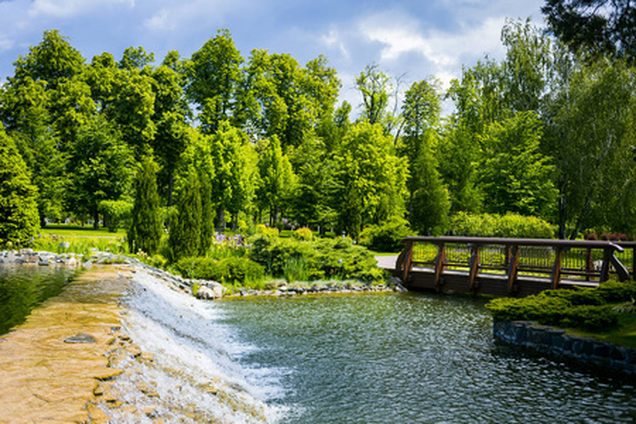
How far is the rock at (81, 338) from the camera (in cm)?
493.4
